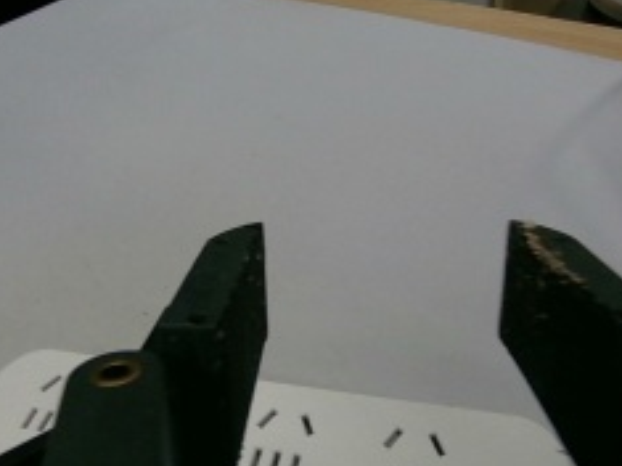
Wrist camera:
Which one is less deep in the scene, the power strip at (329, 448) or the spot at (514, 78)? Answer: the power strip at (329, 448)
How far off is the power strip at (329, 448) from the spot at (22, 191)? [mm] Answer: 272 mm
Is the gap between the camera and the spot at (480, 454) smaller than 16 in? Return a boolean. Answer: true
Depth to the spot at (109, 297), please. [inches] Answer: 11.2 in
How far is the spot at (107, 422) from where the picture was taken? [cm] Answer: 6.2 cm
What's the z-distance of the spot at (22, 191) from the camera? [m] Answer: 0.360 m
